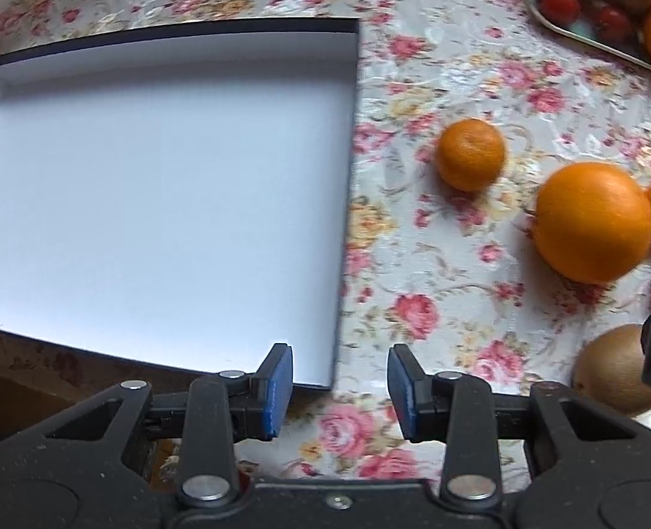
Operator: Of the point at (338, 180) and the point at (348, 447), which has the smaller depth? Use a full sentence.
Robot: Between the point at (338, 180) and the point at (348, 447), the lens is nearest to the point at (348, 447).
Operator: What's the distance from my viewpoint to the box at pixel (156, 194) in mm? Use a full sentence.
Robot: From the lens, the box at pixel (156, 194) is about 271 millimetres away.
Operator: Depth of the point at (14, 29) from the viewer in mm? Use a full sentence.
Robot: The estimated depth of the point at (14, 29) from the camera is 295 millimetres.
Operator: Work out how far the box at pixel (156, 194) is from the worktop at pixel (458, 279). (in mm) Use a full sentence.
Robot: The worktop at pixel (458, 279) lies at a distance from the box at pixel (156, 194) of about 191 millimetres.
Operator: Which is closer to the camera if you compare the point at (361, 91) and the point at (321, 416)? Use a full sentence.
Robot: Looking at the point at (361, 91) and the point at (321, 416), what sits nearer the lens is the point at (321, 416).
Operator: Distance of the worktop at pixel (458, 279) from the lens in mm? Use a full sentence.
Robot: The camera is separated from the worktop at pixel (458, 279) by 246 millimetres.
Operator: Please estimate how far the point at (127, 357) lies from the point at (321, 416). (in mm) Use a full sentence.
Robot: The estimated distance from the point at (321, 416) to the point at (127, 357) is 120 millimetres.
Operator: what depth is the point at (127, 357) at
(in mm) Use a full sentence.
Robot: In camera coordinates, the point at (127, 357) has a depth of 246 millimetres.
